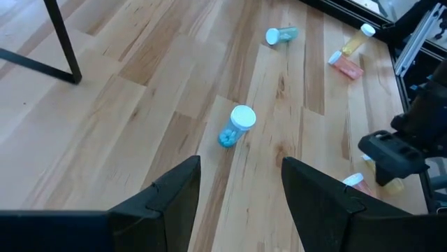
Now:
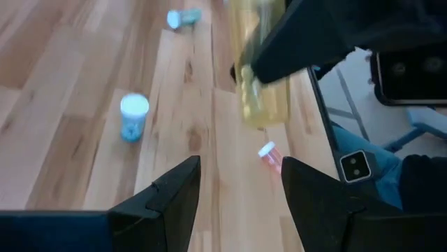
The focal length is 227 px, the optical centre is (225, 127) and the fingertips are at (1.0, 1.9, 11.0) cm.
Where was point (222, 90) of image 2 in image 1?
[310, 110]
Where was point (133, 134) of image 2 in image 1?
[229, 140]
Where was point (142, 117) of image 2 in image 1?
[247, 127]
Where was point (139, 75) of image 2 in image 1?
[237, 85]
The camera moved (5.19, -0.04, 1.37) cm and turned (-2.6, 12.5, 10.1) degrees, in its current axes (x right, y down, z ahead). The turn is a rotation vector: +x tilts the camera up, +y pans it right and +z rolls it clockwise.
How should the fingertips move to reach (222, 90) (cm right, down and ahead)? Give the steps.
In image 1: (310, 110)
Lens distortion: small
With the camera's turn undone = (310, 110) rotated by (2.6, -12.5, -10.1) degrees = (253, 91)
Shift in x = 253 − 222 = 31 px
Pixels from centre = 253 − 225 = 28 px
Depth = (focal length × move right − pixels from centre × move ahead) / shift = (227 × 5.19 − 28 × 1.37) / 31 = (1178.13 − 38.36) / 31 = 1139.77 / 31 = 36.8 cm
Right of the camera = (x − centre x) × depth / focal length = (222 − 225) × 36.8 / 227 = -0.5 cm
Down from the camera = (y − centre y) × depth / focal length = (90 − 127) × 36.8 / 227 = -6.0 cm
From the fingertips = (right, down, depth) − fingertips = (-0.5, -6.0, 36.8) − (1.0, 1.9, 11.0) = (-1.5, -7.9, 25.8) cm
Is that point where the fingertips would close? no
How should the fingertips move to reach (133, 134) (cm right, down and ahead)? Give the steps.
In image 1: (229, 140)
Lens distortion: small
With the camera's turn undone = (229, 140) rotated by (2.6, -12.5, -10.1) degrees = (181, 133)
Shift in x = 181 − 133 = 48 px
Pixels from centre = 181 − 225 = -44 px
Depth = (focal length × move right − pixels from centre × move ahead) / shift = (227 × 5.19 − (-44) × 1.37) / 48 = (1178.13 − (-60.28)) / 48 = 1238.41 / 48 = 25.8 cm
Right of the camera = (x − centre x) × depth / focal length = (133 − 225) × 25.8 / 227 = -10.5 cm
Down from the camera = (y − centre y) × depth / focal length = (134 − 127) × 25.8 / 227 = 0.8 cm
From the fingertips = (right, down, depth) − fingertips = (-10.5, 0.8, 25.8) − (1.0, 1.9, 11.0) = (-11.5, -1.1, 14.8) cm
Is that point where the fingertips would close? no
